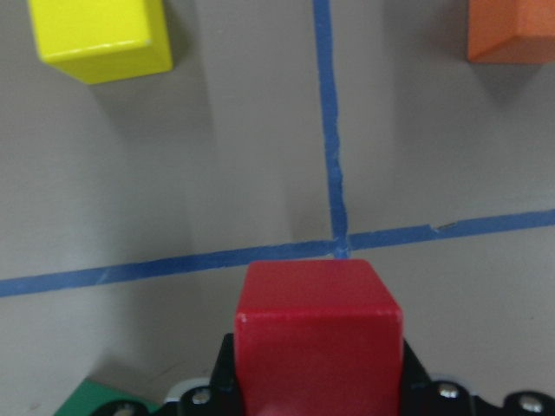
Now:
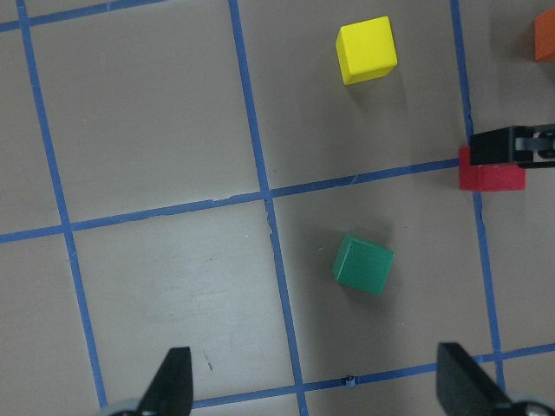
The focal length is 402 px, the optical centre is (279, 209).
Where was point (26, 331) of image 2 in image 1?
out of view
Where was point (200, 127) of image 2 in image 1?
out of view
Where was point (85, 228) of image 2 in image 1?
out of view
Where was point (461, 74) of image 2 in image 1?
[321, 77]
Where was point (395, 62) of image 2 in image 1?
[137, 38]
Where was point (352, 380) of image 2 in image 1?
out of view
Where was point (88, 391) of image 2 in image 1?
out of view
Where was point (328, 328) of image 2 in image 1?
out of view
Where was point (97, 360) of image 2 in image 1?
out of view
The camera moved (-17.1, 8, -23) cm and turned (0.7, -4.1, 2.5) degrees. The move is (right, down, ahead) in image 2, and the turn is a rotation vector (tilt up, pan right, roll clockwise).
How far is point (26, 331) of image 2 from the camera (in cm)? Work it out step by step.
In image 1: out of view, so can't triangulate
Depth by eye: about 48.8 cm
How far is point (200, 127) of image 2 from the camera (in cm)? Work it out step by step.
In image 1: out of view, so can't triangulate
Depth by eye: about 46.6 cm
